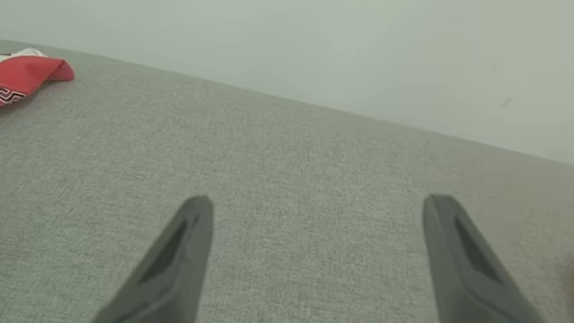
depth from camera for the surface at (x=337, y=135)
=> 16.4 in
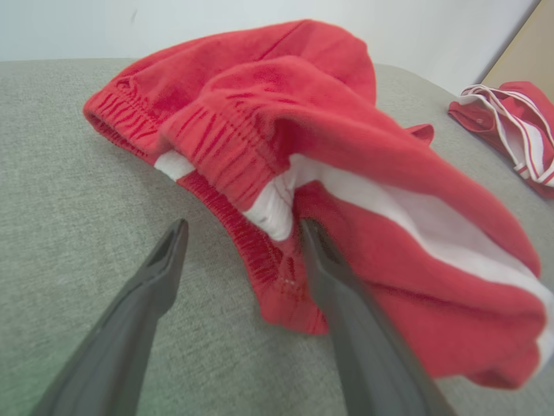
depth from camera for the surface at (x=45, y=90)
=> 6.7 in
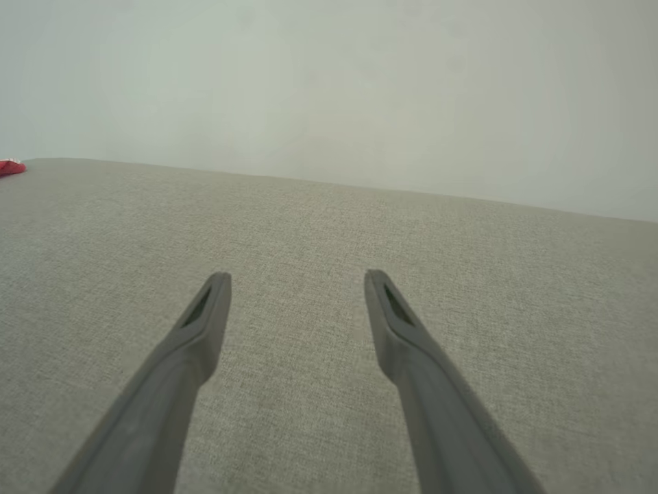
depth from camera for the pale wall at (x=309, y=81)
=> 19.6 in
